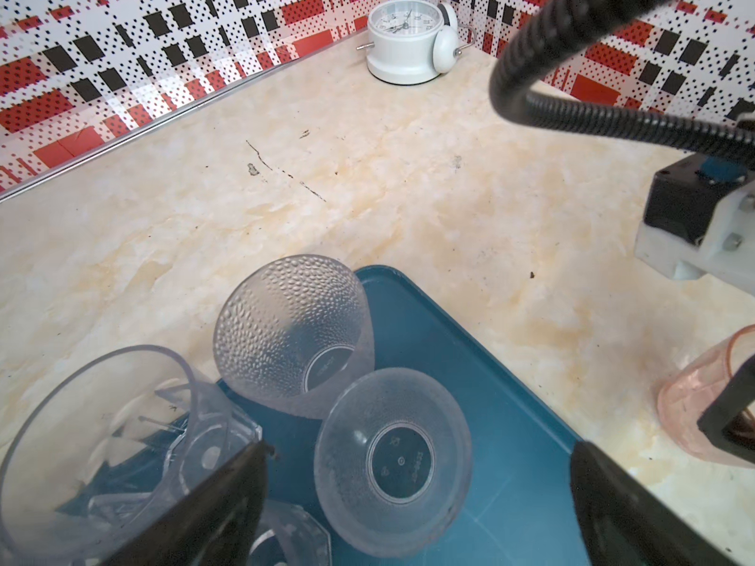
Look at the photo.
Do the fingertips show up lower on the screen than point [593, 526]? No
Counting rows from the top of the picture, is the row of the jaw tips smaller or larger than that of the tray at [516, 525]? Smaller
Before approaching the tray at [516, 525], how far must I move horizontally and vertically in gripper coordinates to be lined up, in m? Right: 0.064 m, down: 0.135 m
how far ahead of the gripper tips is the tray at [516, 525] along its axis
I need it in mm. Approximately 53 mm
